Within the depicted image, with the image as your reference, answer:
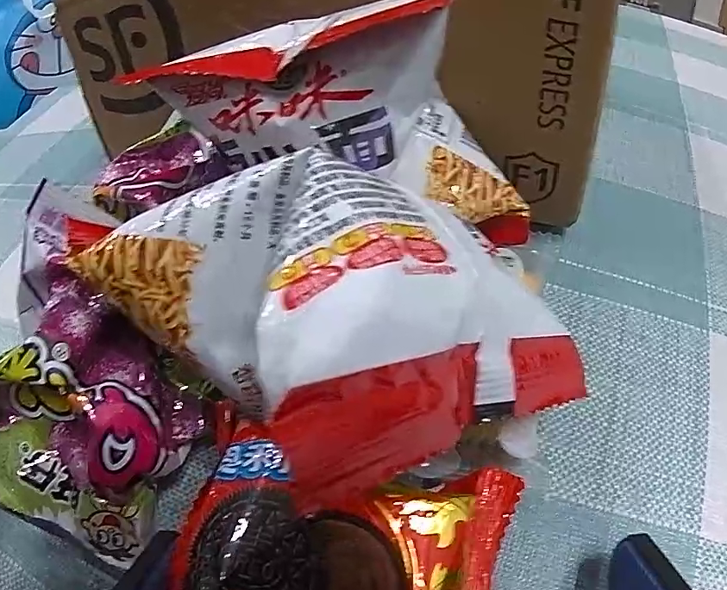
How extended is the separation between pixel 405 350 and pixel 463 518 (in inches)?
1.52

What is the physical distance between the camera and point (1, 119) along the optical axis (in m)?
0.525

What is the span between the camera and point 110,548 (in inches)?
4.37

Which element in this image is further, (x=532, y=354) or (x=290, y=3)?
(x=290, y=3)

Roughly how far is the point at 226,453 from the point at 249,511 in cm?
1.5

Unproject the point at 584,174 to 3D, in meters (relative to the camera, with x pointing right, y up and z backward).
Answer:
(0.070, 0.042, -0.160)

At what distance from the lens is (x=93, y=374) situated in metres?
0.118

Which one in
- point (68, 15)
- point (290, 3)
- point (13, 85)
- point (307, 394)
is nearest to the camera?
point (307, 394)

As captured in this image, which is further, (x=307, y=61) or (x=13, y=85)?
(x=13, y=85)

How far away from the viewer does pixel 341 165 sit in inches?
3.63

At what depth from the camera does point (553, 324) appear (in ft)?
0.366

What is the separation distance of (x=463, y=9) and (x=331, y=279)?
10.1 cm

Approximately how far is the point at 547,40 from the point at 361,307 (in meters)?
0.106

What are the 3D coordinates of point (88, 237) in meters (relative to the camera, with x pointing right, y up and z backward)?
(-0.065, 0.016, -0.114)

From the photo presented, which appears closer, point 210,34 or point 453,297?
point 453,297

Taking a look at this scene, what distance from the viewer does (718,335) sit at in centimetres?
14.7

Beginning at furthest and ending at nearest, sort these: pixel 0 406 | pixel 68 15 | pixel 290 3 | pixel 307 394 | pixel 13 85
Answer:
pixel 13 85 > pixel 68 15 > pixel 290 3 > pixel 0 406 > pixel 307 394

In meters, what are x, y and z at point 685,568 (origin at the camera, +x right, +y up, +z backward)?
(0.079, -0.064, -0.100)

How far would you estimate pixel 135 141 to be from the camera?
0.209m

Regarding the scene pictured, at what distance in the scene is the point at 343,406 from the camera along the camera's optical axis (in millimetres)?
66

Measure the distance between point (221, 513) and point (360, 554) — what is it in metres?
0.027

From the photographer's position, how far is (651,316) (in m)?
0.155

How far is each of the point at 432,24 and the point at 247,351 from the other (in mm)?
76
